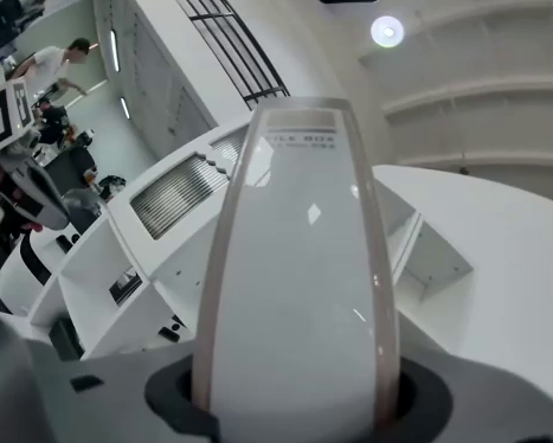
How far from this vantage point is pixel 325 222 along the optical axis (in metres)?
0.078

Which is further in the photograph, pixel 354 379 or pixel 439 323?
pixel 439 323

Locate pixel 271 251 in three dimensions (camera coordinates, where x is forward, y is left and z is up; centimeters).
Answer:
(7.6, 0.2, -1.3)

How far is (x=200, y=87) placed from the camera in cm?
164.1

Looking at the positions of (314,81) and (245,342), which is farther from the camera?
(314,81)

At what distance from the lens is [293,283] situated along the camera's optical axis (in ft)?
0.221

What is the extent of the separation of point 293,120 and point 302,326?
0.391ft

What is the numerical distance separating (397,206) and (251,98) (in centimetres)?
244.1

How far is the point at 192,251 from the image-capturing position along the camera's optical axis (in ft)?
1.333

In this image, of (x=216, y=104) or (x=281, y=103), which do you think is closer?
(x=281, y=103)

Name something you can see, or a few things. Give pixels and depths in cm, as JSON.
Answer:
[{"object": "box", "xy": [297, 291], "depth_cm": 6.5}]

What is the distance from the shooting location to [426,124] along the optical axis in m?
3.209

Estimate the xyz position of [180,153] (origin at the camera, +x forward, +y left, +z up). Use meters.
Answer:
(0.512, 0.293, 0.211)

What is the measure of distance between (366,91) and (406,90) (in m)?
0.954

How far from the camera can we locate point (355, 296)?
0.061 m

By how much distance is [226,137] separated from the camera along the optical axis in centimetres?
56.0

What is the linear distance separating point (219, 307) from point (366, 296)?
0.059m

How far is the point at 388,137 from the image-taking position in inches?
159.99
